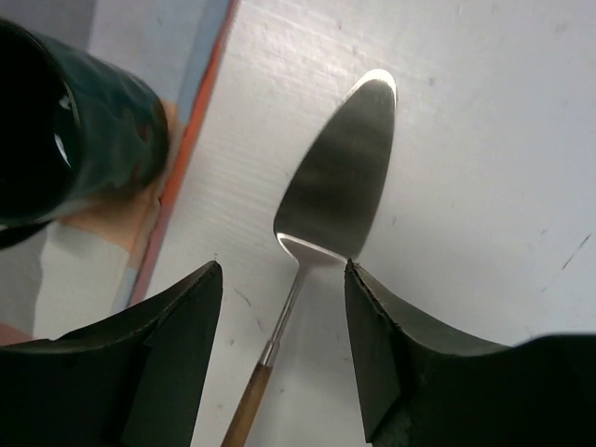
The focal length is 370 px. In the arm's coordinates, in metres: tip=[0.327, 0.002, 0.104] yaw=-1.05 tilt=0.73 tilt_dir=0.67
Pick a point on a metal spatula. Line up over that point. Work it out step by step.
Metal spatula: at (328, 207)
Spot straight below the gripper: (306, 231)
Error right in the image: about 0.014 m
Error up in the image: about 0.016 m
Image right, in the arm's axes = (cos(yaw), sin(yaw)) = (cos(-1.05), sin(-1.05)) = (0.498, -0.867)
Image up, in the arm's axes = (-sin(yaw), cos(yaw)) = (0.867, 0.498)
Move = error right * image right + error up * image up = 0.014 * (0.498, -0.867) + 0.016 * (0.867, 0.498) = (0.021, -0.004) m
Goal = tip + move = (0.327, 0.002) + (0.021, -0.004) = (0.348, -0.002) m
Distance to move = sqrt(0.021^2 + (-0.004)^2) = 0.021 m
Lined up before the move (within 0.02 m)? 0.021 >= 0.02, so no
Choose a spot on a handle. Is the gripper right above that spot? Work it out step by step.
Handle: at (240, 424)
Spot straight below the gripper: (306, 231)
Error right in the image: about -0.034 m
Error up in the image: about -0.112 m
Image right, in the arm's axes = (cos(yaw), sin(yaw)) = (cos(-1.05), sin(-1.05)) = (0.498, -0.867)
Image up, in the arm's axes = (-sin(yaw), cos(yaw)) = (0.867, 0.498)
Move = error right * image right + error up * image up = -0.034 * (0.498, -0.867) + (-0.112) * (0.867, 0.498) = (-0.114, -0.026) m
Goal = tip + move = (0.327, 0.002) + (-0.114, -0.026) = (0.213, -0.024) m
Distance to move = sqrt((-0.114)^2 + (-0.026)^2) = 0.117 m
Lined up (within 0.02 m)? 0.117 >= 0.02, so no
